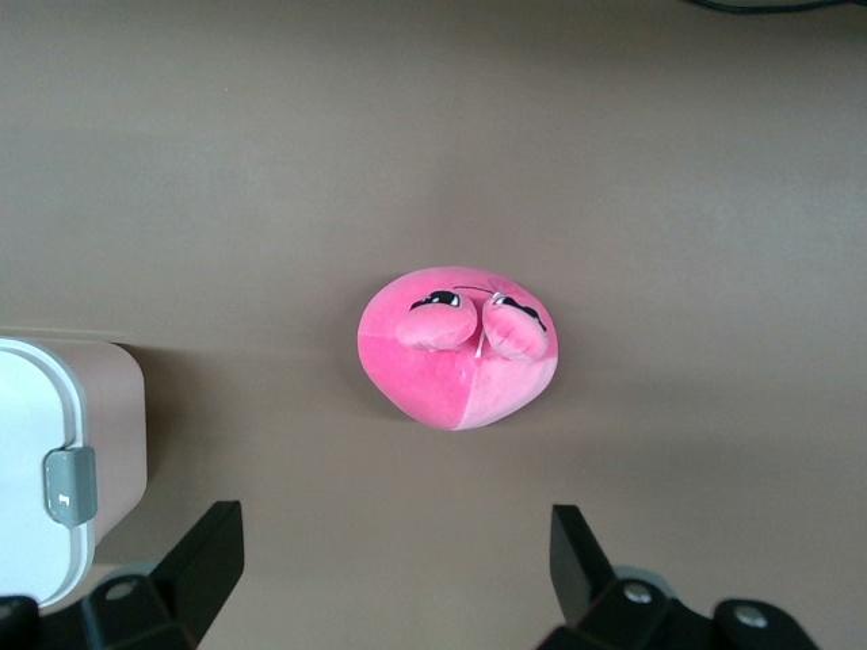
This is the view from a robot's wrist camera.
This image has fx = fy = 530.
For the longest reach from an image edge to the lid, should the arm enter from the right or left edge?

right

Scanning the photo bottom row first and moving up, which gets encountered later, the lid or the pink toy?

the pink toy

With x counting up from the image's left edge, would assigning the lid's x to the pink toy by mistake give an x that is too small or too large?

too small

